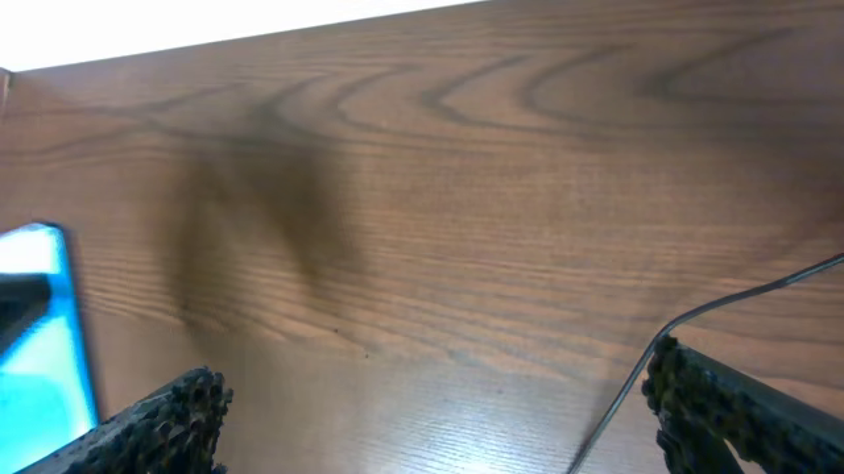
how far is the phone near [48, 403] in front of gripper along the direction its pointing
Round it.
8 cm.
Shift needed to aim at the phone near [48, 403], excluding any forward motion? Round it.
Left: 17 cm, down: 8 cm.
